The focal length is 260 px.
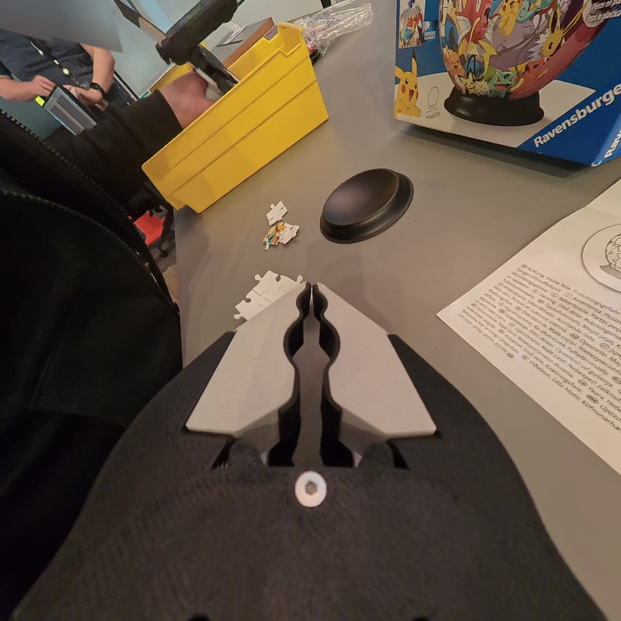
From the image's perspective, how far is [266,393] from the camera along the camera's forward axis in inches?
2.88

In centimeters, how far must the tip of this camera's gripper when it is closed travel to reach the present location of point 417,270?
8.4

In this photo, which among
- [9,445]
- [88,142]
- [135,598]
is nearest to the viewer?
[135,598]

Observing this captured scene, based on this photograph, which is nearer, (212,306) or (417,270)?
(417,270)

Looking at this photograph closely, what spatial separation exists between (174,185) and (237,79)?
0.733ft

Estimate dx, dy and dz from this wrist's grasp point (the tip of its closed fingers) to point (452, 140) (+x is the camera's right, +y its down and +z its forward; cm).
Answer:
(12.9, -14.0, 8.5)

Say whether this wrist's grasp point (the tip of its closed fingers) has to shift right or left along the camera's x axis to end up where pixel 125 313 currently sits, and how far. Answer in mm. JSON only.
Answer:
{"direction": "left", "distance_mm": 168}

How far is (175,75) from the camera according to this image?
32.19 inches

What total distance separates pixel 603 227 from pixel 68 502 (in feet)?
1.211

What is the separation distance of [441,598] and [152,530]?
0.152 ft

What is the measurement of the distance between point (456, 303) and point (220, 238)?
1.042 ft

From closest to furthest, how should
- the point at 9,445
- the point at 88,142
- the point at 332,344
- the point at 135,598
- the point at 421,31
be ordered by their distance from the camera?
the point at 135,598 < the point at 332,344 < the point at 9,445 < the point at 421,31 < the point at 88,142

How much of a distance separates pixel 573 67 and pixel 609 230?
8.8 cm

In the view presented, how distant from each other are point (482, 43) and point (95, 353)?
1.153ft

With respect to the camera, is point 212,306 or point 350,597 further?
point 212,306

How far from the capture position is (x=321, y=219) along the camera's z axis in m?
0.264

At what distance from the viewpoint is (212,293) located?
0.305m

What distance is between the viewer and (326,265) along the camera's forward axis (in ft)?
0.770

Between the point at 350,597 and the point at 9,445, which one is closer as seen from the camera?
the point at 350,597

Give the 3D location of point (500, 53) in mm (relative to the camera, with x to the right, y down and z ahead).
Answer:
(120, -163, 165)

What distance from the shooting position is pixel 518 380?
0.414ft

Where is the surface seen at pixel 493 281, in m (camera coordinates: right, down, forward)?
(0.110, -0.018, 0.156)

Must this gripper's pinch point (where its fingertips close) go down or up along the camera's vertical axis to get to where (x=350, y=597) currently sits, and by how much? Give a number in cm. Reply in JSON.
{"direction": "down", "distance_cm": 5.7}

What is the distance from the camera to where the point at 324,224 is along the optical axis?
0.843 ft

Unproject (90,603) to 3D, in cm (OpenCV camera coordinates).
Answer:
(-3.1, 4.2, 3.7)

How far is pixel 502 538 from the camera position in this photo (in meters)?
0.044

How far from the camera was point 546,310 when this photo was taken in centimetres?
13.4
